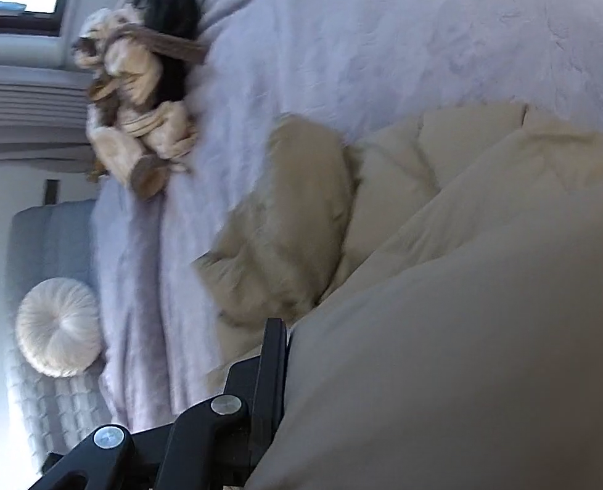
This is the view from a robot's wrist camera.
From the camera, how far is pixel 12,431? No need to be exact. 111 cm
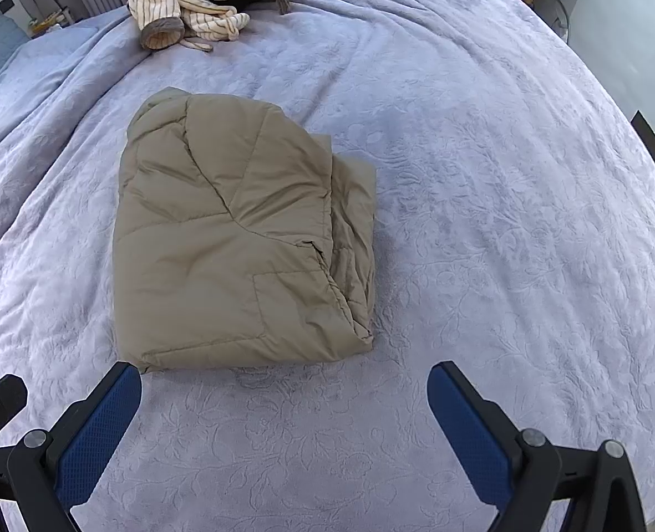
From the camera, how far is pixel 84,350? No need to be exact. 36 cm
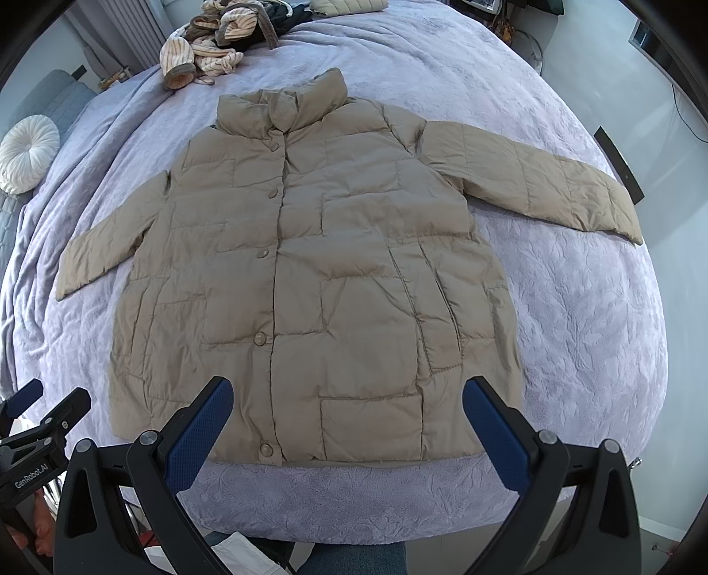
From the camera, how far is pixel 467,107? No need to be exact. 38 cm
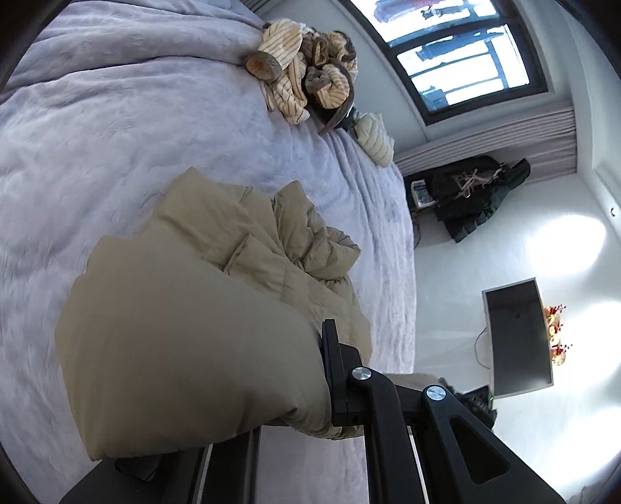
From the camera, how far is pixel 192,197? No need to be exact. 29 cm
